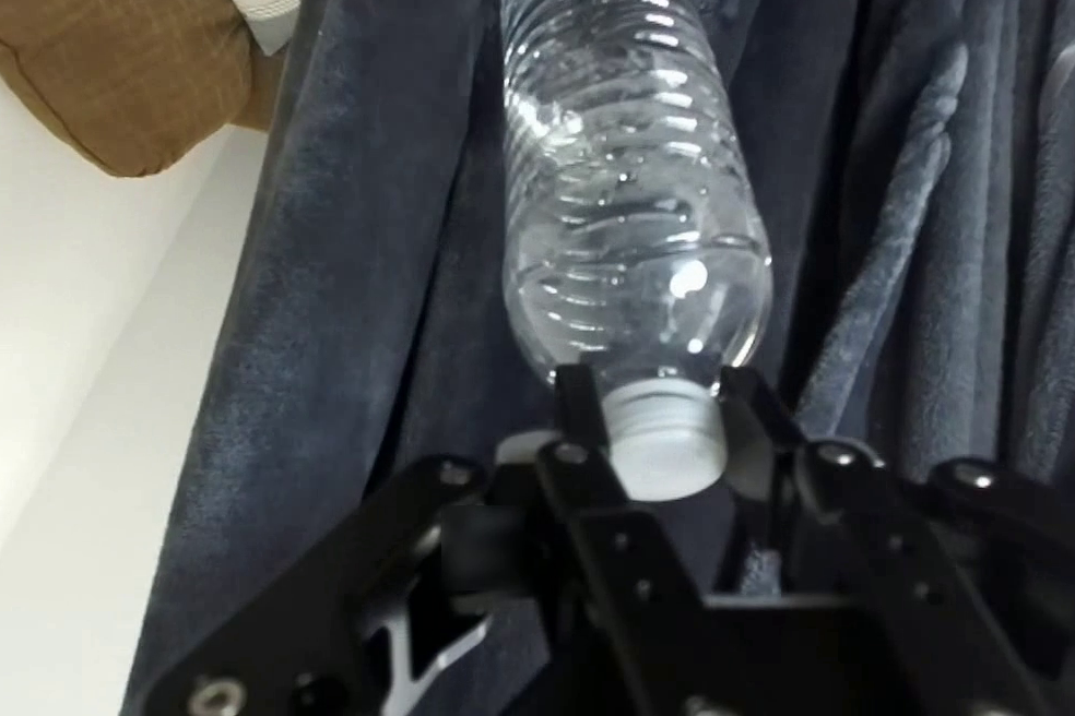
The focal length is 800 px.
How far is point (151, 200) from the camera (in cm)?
158.8
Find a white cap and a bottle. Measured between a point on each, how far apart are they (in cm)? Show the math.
White cap: at (659, 412), depth: about 15.7 cm
Bottle: at (635, 275), depth: about 17.6 cm
Gap in the image plane: about 2.8 cm
Depth gap = 17.6 - 15.7 = 1.9 cm
Distance = sqrt(gap in the image plane^2 + depth gap^2) = sqrt(2.8^2 + 1.9^2) = 3.4 cm
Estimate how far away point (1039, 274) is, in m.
0.385
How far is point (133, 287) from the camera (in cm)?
165.3
